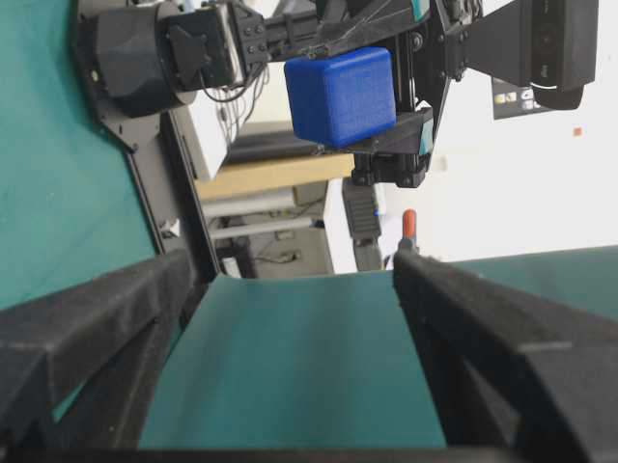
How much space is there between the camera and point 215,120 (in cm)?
114.4

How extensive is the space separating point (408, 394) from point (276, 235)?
165.2cm

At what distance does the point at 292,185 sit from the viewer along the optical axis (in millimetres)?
2071

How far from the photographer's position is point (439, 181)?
2.361m

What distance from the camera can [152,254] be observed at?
0.796 meters

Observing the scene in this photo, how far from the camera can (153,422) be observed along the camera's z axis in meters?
0.700

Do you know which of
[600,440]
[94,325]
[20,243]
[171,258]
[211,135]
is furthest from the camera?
[211,135]

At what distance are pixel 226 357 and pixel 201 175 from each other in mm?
410

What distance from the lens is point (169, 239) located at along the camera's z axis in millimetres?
839

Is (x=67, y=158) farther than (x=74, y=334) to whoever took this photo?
Yes

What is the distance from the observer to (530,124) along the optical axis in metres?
2.237

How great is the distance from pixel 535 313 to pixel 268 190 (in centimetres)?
199.7

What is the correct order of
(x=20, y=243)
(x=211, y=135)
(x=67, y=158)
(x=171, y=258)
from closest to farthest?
(x=171, y=258)
(x=20, y=243)
(x=67, y=158)
(x=211, y=135)

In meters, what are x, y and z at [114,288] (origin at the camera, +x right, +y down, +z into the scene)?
(-0.036, 0.009, 0.119)

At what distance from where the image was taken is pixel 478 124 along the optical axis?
7.346 ft

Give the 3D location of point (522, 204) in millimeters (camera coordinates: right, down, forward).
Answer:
(828, -135, 2370)

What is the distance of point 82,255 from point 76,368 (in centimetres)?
58.6

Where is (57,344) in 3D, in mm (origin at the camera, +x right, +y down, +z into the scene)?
(-36, 15, 91)

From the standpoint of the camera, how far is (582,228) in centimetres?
238.7

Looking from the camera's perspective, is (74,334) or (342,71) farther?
(342,71)

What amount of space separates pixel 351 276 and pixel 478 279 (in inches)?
31.02

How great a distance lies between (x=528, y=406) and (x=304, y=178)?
75.96 inches

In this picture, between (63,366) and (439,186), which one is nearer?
(63,366)
